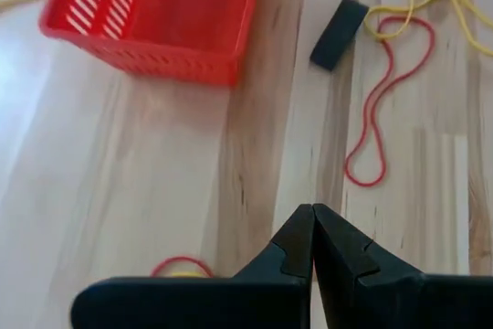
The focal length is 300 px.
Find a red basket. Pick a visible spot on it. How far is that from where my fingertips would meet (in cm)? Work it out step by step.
Where the fingertips would meet: pixel (315, 218), depth ≈ 11.0 cm
Red basket: pixel (151, 34), depth ≈ 22.1 cm
Forward = object depth - fingertip depth = 22.1 - 11.0 = 11.1 cm
Right of the fingertips ≈ -11.3 cm
Down from the fingertips ≈ -11.9 cm
Straight-line distance = √(forward² + right² + down²) = √(11.1² + (-11.3)² + (-11.9)²) = 19.8 cm
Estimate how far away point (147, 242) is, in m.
0.190
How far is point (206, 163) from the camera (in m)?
0.203
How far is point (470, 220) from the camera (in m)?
0.200
